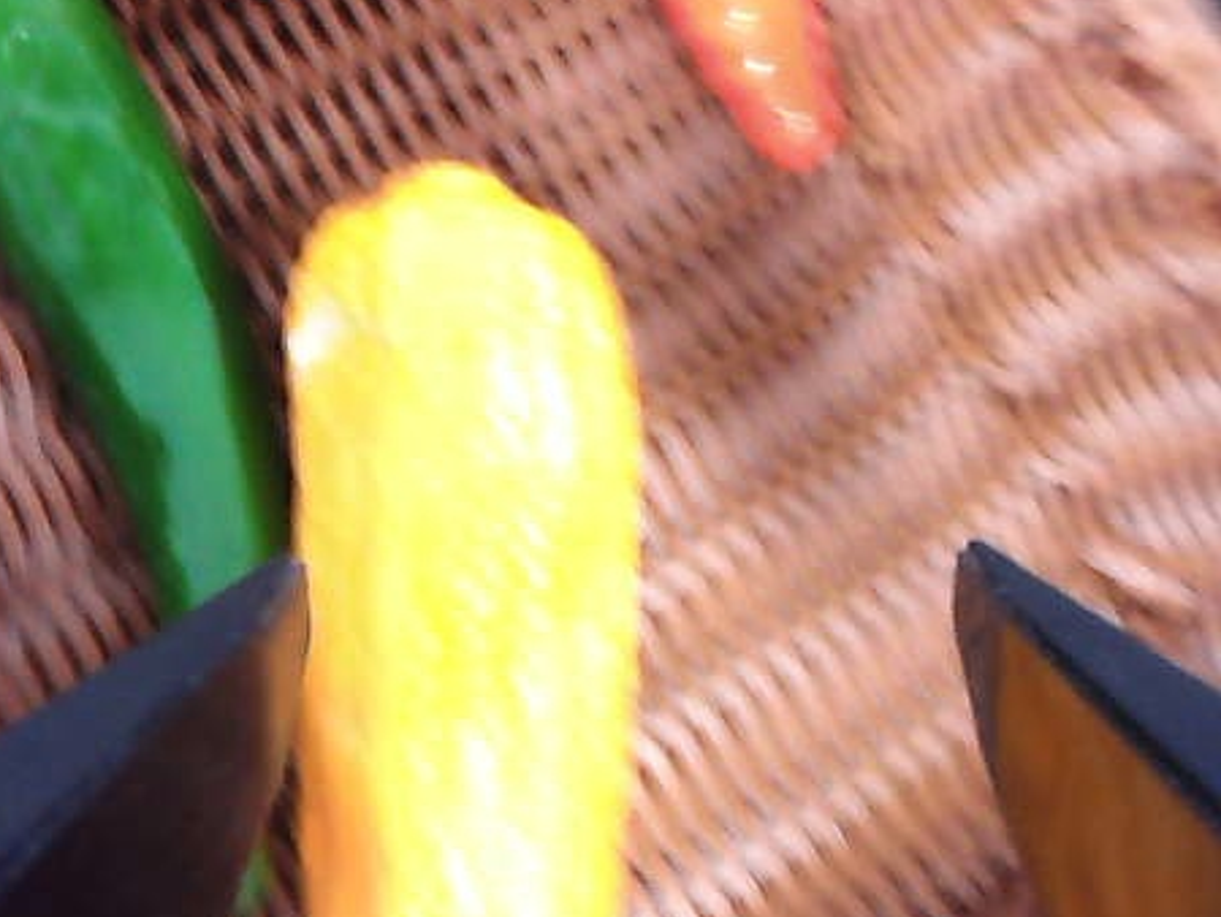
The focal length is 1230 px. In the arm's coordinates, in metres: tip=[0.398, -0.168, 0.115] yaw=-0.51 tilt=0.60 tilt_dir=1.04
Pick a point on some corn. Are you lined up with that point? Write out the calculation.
Corn: pixel (468, 527)
Spot straight below the gripper: (639, 585)
Error right in the picture ~ -0.023 m
Error up in the picture ~ 0.008 m
Picture right, in the arm's axes = (cos(yaw), sin(yaw)) = (cos(-0.51), sin(-0.51)) = (0.873, -0.488)
Picture up, in the arm's axes = (-sin(yaw), cos(yaw)) = (0.488, 0.873)
Move = error right * picture right + error up * picture up = -0.023 * (0.873, -0.488) + 0.008 * (0.488, 0.873) = (-0.016, 0.018) m
Target = tip + move = (0.398, -0.168) + (-0.016, 0.018) = (0.382, -0.150) m
Length of the move = sqrt((-0.016)**2 + 0.018**2) = 0.024 m
Lined up (within 0.02 m)? 0.024 >= 0.02, so no
